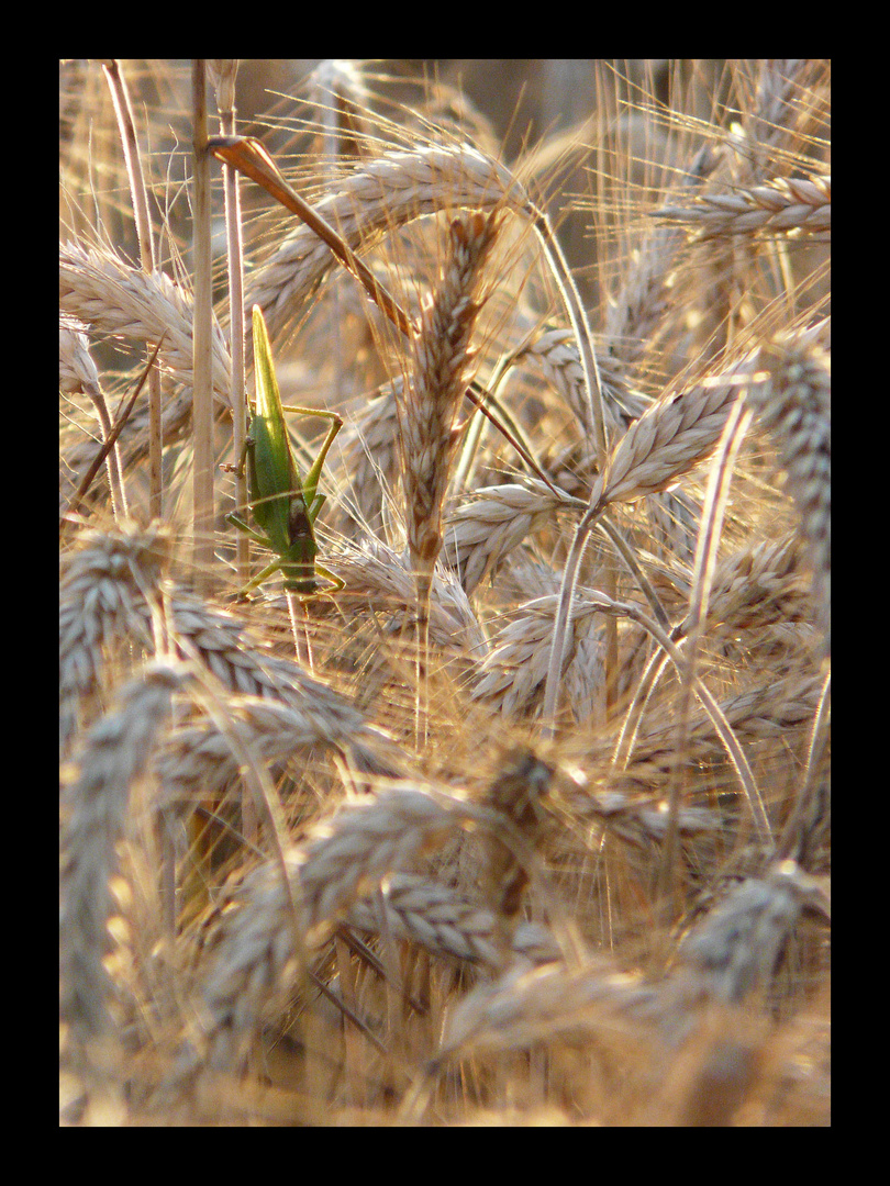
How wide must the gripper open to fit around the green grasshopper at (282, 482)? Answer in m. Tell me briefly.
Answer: To grasp the green grasshopper at (282, 482), the gripper must open about 0.014 meters.
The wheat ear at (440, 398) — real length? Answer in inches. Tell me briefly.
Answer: Taking its longest dimension, the wheat ear at (440, 398) measures about 3.2 inches.
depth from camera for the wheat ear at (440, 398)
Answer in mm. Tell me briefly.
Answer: The wheat ear at (440, 398) sits 226 millimeters from the camera.
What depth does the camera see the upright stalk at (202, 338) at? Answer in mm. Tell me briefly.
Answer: In camera coordinates, the upright stalk at (202, 338) has a depth of 229 millimeters.
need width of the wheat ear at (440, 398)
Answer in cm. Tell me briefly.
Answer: Width-wise, the wheat ear at (440, 398) comes in at 1.0 centimeters.
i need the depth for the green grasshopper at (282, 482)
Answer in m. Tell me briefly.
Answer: Along the camera's viewing axis, the green grasshopper at (282, 482) is 0.245 meters out.
